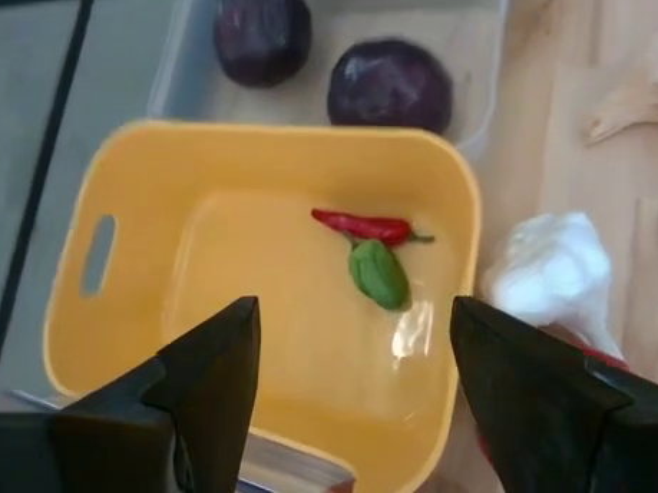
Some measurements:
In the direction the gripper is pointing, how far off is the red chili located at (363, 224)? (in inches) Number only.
5.9

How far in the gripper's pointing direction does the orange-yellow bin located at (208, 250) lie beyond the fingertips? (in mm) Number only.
187

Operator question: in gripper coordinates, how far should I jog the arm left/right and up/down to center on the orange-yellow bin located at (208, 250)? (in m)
left by 0.079, down by 0.055

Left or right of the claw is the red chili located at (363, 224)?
right

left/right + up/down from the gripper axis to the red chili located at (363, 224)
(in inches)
right by 0.7, down by 1.0

